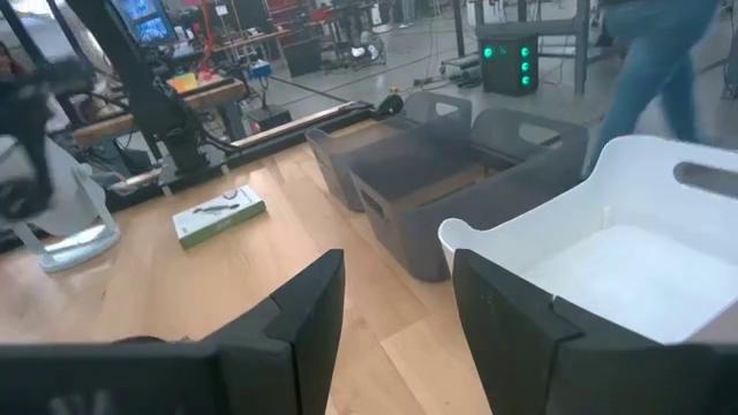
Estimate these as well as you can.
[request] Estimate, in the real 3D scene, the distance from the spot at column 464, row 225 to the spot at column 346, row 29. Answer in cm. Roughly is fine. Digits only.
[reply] 416
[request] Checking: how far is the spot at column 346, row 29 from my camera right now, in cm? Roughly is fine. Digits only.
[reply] 395
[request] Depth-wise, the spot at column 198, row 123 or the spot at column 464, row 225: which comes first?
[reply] spot at column 464, row 225
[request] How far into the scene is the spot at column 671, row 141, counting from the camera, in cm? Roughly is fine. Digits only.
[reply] 27
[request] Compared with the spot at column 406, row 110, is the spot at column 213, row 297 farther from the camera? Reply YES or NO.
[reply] NO.
